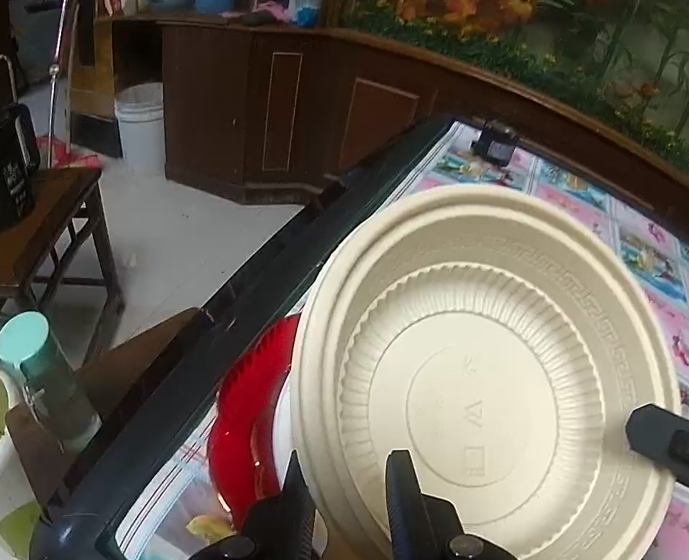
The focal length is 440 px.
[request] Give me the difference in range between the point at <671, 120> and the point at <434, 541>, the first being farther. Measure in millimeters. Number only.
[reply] 982
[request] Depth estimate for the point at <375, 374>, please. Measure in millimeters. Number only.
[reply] 146
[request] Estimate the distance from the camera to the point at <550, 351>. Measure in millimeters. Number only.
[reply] 163
